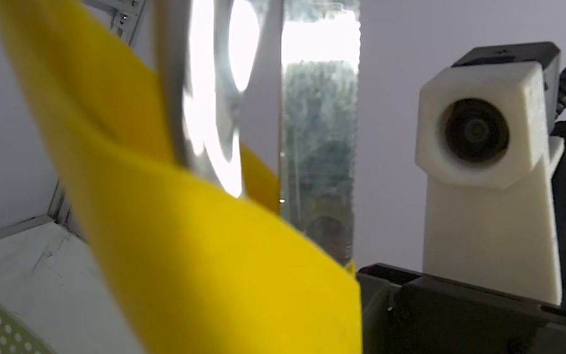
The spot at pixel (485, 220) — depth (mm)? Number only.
150
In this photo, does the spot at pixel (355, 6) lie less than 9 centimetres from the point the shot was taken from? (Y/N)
Y
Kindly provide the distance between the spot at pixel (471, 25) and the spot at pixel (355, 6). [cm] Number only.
67.3
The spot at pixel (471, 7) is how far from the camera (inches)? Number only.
25.7
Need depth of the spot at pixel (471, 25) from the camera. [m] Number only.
0.656
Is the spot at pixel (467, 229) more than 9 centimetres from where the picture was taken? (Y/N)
Y
